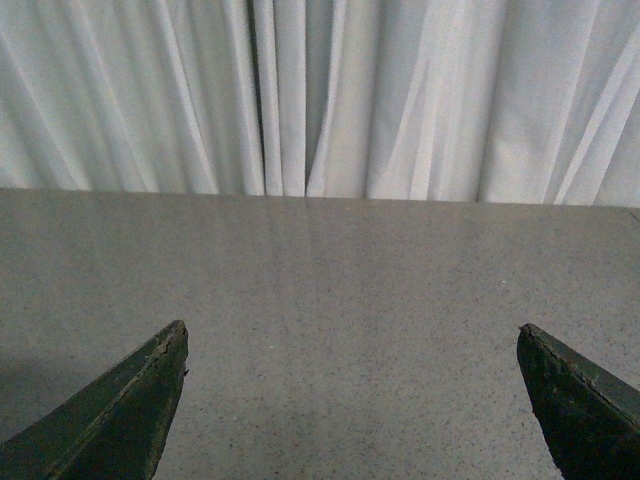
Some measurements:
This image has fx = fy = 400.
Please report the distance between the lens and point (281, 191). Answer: 69.3 centimeters
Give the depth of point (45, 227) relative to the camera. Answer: 63.3 centimeters
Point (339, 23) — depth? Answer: 52.2 centimeters
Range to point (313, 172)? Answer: 66.4 centimeters
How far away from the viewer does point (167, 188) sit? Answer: 75.2 centimeters
